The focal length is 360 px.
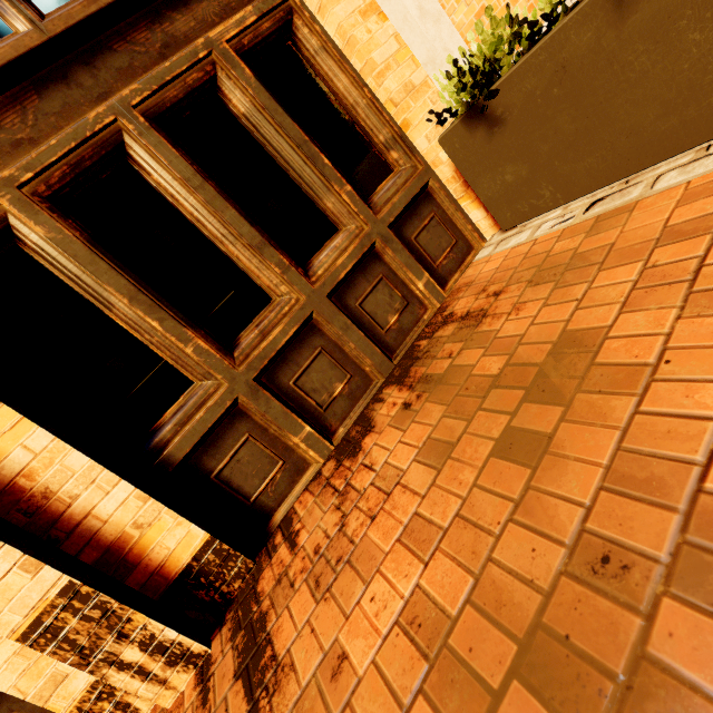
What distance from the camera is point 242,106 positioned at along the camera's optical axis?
230 centimetres

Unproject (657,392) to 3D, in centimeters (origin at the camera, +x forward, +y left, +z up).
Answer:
(107, -90, -11)

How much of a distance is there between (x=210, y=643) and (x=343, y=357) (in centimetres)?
177

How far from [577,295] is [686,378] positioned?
70cm

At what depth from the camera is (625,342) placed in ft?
4.17

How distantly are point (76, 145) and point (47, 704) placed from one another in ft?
9.00

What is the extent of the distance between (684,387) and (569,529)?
526mm

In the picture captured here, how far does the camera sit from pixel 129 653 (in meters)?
1.67

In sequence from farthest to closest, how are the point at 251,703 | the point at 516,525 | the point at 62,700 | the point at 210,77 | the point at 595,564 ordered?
1. the point at 210,77
2. the point at 62,700
3. the point at 251,703
4. the point at 516,525
5. the point at 595,564

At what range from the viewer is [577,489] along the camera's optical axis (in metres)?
1.04

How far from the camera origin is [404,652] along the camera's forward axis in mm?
1076

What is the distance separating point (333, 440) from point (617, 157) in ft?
7.62

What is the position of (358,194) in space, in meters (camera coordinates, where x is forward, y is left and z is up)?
(2.60, -0.01, 1.18)

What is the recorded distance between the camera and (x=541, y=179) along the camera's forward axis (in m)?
2.23

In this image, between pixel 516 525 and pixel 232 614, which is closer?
pixel 516 525

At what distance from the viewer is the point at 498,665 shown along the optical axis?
88cm

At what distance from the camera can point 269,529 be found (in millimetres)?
2260

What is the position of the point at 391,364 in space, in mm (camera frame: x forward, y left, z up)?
(2625, -258, -62)

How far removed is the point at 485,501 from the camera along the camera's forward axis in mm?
1236

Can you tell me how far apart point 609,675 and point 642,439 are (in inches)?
22.8

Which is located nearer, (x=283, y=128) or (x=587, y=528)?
(x=587, y=528)

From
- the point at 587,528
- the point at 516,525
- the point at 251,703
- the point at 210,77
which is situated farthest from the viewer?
the point at 210,77

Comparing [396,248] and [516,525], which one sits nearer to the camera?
[516,525]
